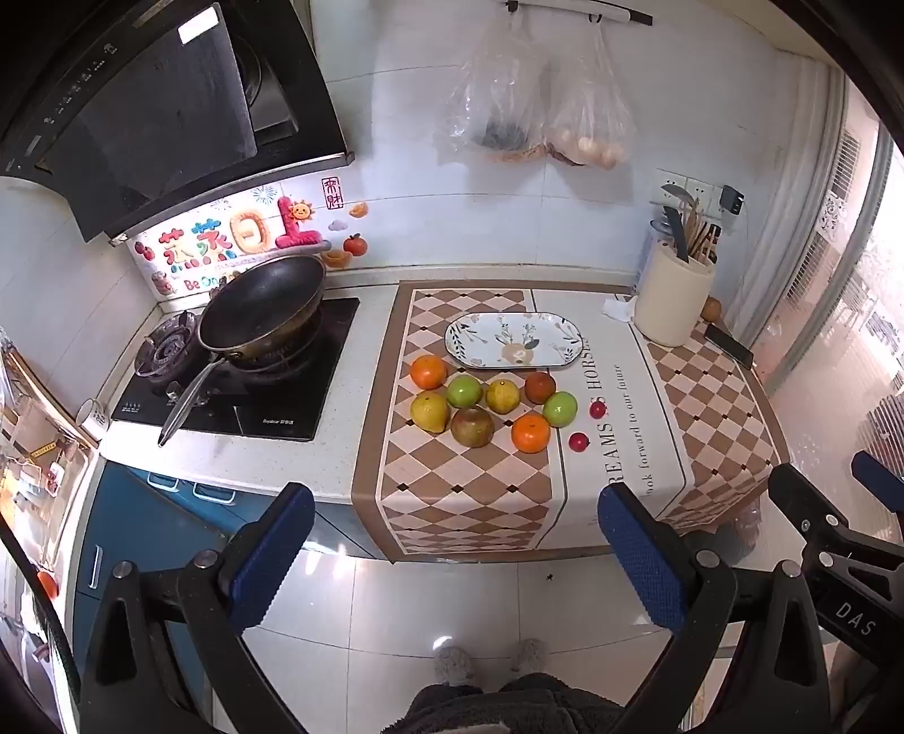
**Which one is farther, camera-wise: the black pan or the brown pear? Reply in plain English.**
The black pan is farther.

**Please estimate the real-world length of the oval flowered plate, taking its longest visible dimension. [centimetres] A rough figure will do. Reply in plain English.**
Approximately 28cm.

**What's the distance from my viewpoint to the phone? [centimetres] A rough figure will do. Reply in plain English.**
Close to 67cm.

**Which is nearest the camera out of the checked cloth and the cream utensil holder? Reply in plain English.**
The checked cloth sits closer.

